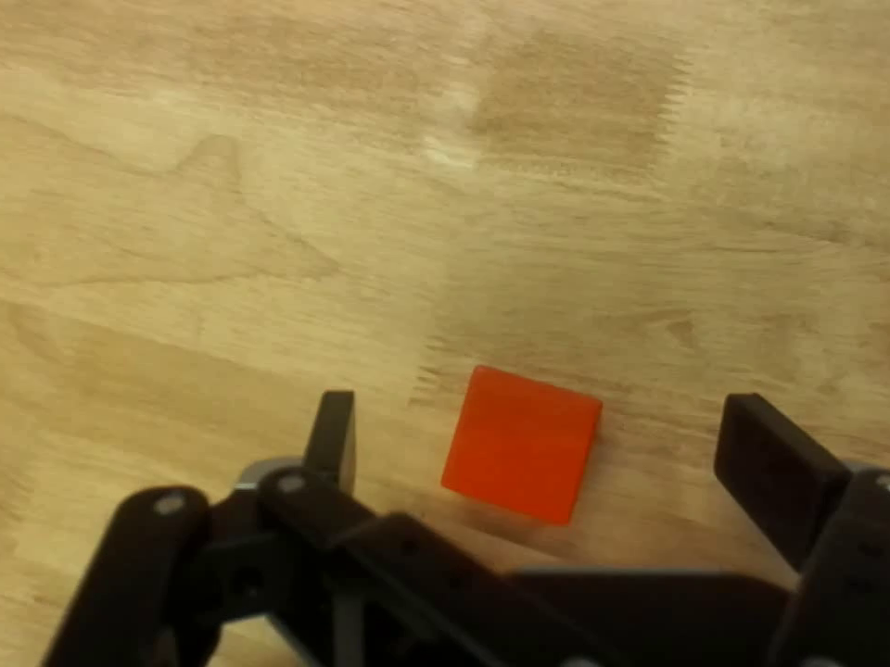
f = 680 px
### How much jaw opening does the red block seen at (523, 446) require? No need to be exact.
around 0.03 m

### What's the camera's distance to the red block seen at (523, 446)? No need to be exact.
around 0.17 m

